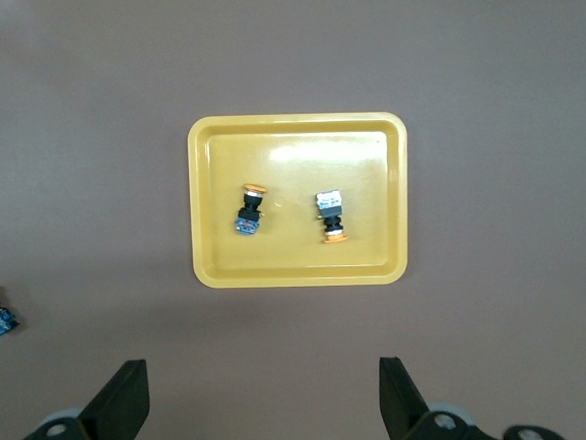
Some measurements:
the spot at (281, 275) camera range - 0.621 metres
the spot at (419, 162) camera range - 0.623 metres
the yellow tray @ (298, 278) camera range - 0.614 metres
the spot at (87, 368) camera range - 0.653 metres
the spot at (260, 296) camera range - 0.642 metres
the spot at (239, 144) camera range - 0.623 metres
